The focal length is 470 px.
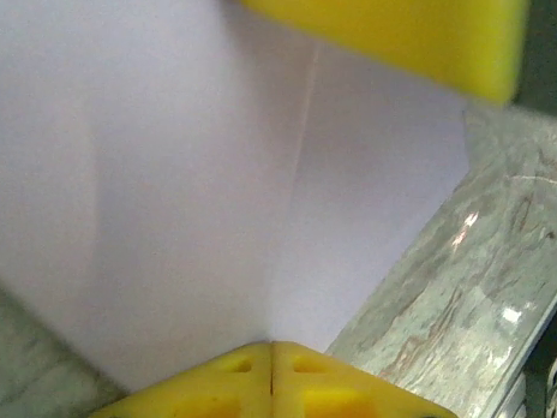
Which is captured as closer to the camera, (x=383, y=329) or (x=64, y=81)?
(x=64, y=81)

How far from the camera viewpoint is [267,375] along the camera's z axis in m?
0.077

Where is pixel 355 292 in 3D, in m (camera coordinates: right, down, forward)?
(0.018, 0.019, 0.111)

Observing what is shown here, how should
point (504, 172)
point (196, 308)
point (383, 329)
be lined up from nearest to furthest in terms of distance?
point (196, 308), point (383, 329), point (504, 172)

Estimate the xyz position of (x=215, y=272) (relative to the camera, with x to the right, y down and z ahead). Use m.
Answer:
(-0.011, 0.011, 0.080)

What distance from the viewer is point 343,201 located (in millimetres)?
99

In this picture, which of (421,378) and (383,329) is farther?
(421,378)

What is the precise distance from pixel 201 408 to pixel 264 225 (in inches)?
1.25

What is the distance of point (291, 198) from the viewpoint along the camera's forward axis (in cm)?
8.8

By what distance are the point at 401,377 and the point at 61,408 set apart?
0.102 metres

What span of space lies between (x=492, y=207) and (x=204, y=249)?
0.112m

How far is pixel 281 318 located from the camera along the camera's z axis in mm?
96

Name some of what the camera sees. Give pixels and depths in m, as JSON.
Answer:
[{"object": "creased lavender sheet", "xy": [112, 144], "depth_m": 0.061}]

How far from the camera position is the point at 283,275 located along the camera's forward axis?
92 millimetres

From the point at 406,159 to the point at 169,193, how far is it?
6.2 cm

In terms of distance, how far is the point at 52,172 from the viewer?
0.186 feet

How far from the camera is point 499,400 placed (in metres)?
0.221

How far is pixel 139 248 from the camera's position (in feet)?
0.225
